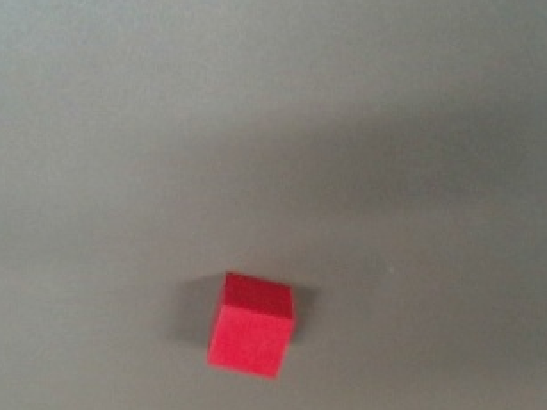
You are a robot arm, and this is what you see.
Operator: Looking at the red cube at (252, 334), how wide is it?
A: 3.6 cm
B: 7.7 cm
Robot: A: 3.6 cm
Operator: Depth of the red cube at (252, 334) from the viewer?
A: 19.7 cm
B: 32.9 cm
Robot: B: 32.9 cm
